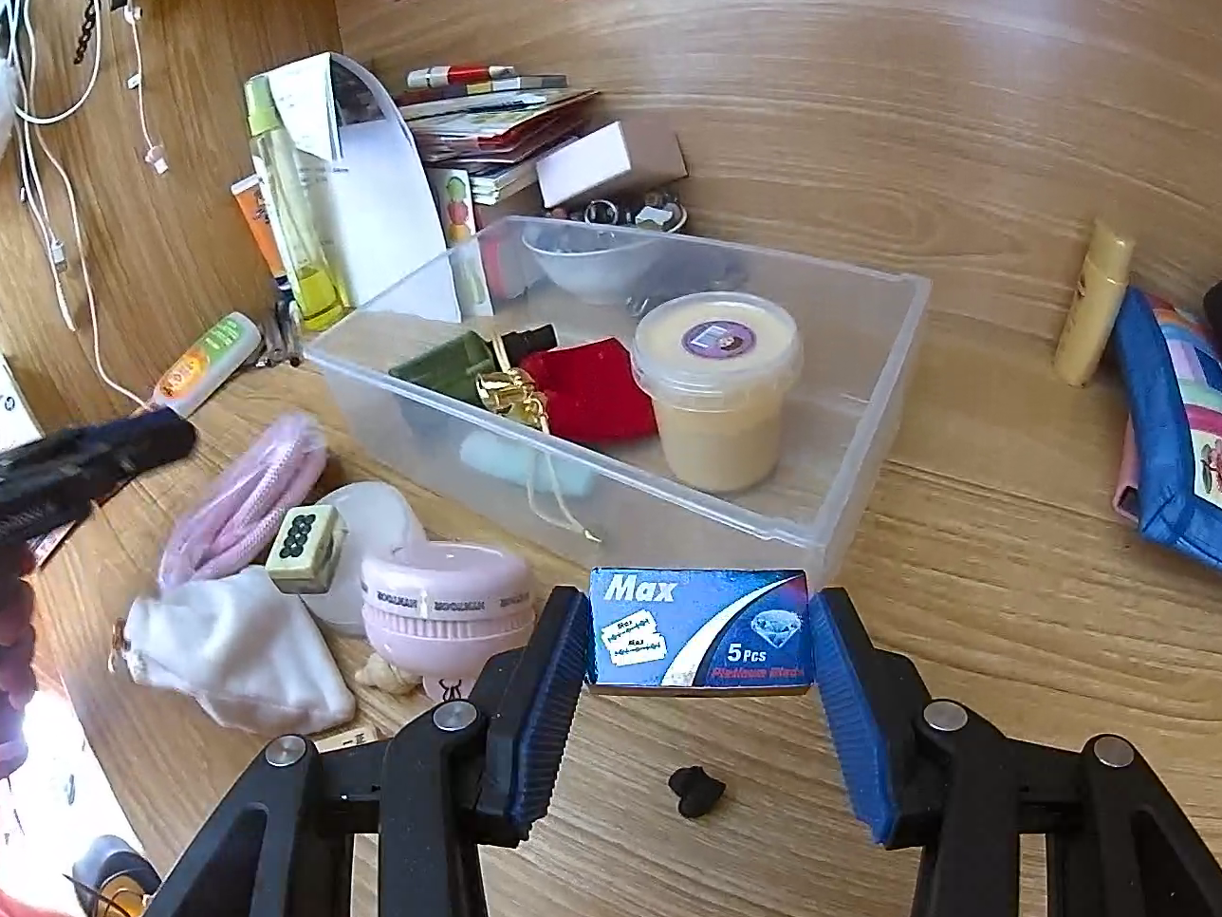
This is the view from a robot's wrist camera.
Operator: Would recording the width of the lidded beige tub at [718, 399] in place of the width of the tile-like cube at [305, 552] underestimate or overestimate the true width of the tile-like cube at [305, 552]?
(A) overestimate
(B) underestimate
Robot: (A)
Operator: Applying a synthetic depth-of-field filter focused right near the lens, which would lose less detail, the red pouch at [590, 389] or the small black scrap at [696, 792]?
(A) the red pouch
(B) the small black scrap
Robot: (B)
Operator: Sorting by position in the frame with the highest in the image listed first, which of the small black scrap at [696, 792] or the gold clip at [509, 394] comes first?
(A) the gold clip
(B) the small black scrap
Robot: (A)
